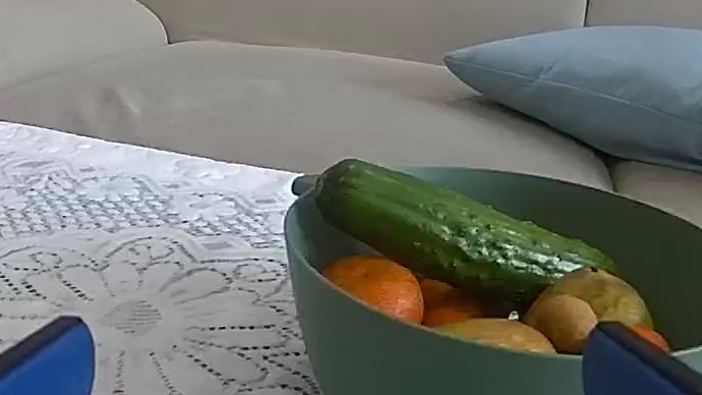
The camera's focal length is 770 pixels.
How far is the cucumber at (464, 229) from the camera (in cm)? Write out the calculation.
Actual span ~ 3.8 cm
Opposite edges: (444, 281), (476, 200)
Apparent span = sqrt((476 - 444)**2 + (281 - 200)**2) = 87 px
Depth = focal length * actual span / apparent span = 770 * 3.8 / 87 = 33.6 cm
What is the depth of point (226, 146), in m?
0.71
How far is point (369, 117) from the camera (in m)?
0.81
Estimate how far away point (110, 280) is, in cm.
40.8
